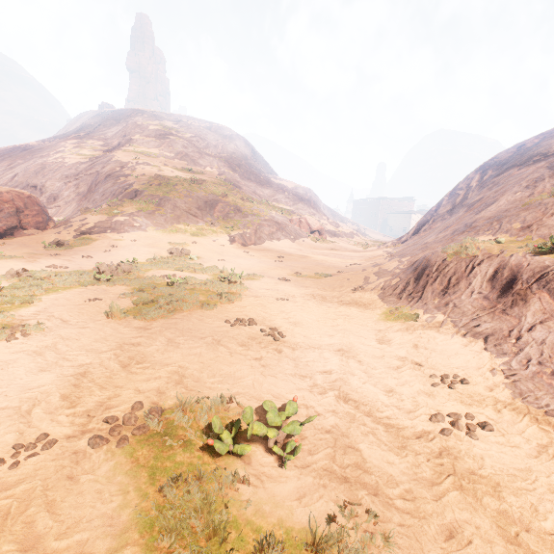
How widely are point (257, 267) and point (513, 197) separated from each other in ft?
44.2

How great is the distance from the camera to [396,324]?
8356 mm

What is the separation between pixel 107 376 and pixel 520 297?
338 inches

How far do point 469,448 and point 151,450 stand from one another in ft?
13.1

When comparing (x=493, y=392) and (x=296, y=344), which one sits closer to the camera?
(x=493, y=392)

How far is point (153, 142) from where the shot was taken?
178 ft

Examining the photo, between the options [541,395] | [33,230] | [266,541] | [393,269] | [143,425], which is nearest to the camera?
[266,541]

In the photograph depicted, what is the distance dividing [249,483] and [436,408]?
3248mm

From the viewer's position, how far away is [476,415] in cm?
462

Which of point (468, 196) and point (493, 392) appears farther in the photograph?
point (468, 196)

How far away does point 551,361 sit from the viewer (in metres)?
5.20

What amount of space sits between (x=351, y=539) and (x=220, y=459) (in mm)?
1598

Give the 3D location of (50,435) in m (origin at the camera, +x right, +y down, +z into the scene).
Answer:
(-2.73, 1.92, 3.74)

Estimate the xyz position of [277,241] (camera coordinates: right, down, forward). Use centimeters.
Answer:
(1, -364, 3165)

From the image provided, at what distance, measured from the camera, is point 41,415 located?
405 centimetres

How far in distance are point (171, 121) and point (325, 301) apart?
74194 millimetres

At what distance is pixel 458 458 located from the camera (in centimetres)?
383

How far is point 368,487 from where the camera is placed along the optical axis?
3325mm

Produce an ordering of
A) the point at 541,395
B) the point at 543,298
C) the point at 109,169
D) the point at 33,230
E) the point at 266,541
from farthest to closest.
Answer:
the point at 109,169 > the point at 33,230 > the point at 543,298 > the point at 541,395 > the point at 266,541

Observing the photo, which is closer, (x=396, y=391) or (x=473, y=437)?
(x=473, y=437)

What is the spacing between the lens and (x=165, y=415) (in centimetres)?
422

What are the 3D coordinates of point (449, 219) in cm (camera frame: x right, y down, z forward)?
(1335, -446, 2372)

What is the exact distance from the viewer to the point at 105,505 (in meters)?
2.91
